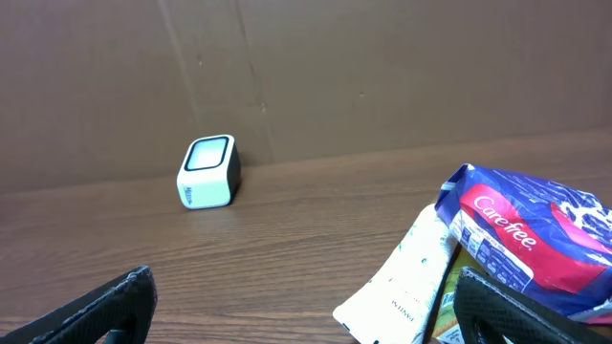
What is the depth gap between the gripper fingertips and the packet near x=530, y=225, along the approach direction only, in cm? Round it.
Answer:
Approx. 10 cm.
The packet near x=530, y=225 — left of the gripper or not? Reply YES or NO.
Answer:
NO
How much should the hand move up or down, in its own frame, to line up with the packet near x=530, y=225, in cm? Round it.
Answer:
Down: 5 cm.
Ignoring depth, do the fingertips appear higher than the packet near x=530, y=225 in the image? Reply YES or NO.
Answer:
NO.
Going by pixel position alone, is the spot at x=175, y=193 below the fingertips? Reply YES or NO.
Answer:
NO.
